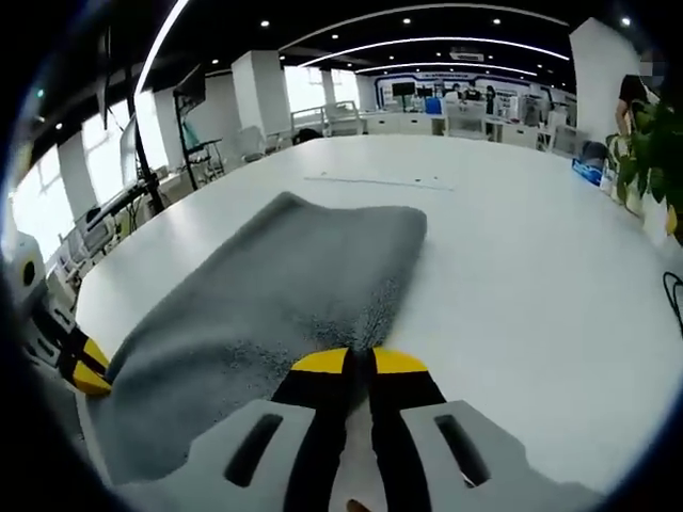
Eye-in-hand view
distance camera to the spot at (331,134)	2.675 m.
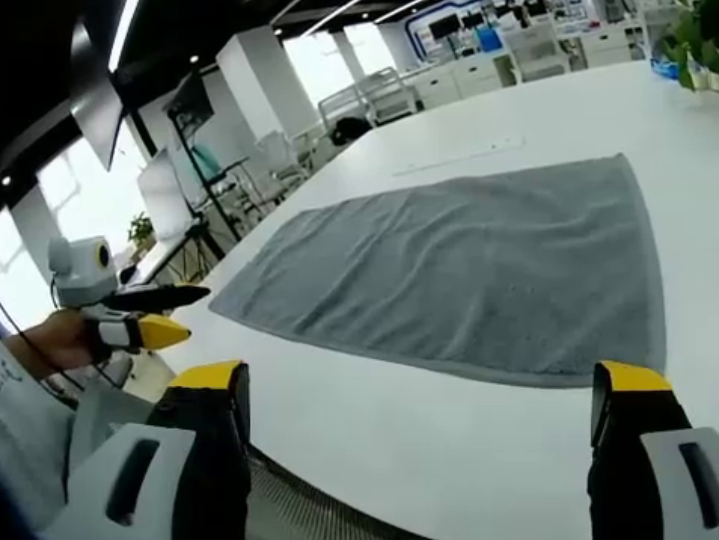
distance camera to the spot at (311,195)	0.888 m.
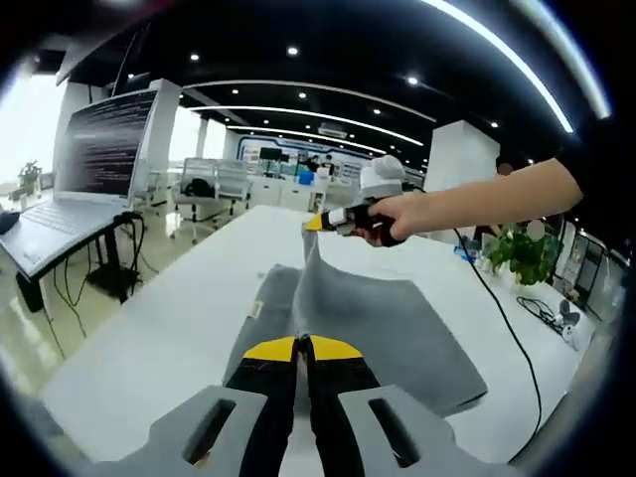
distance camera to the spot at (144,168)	2.209 m.
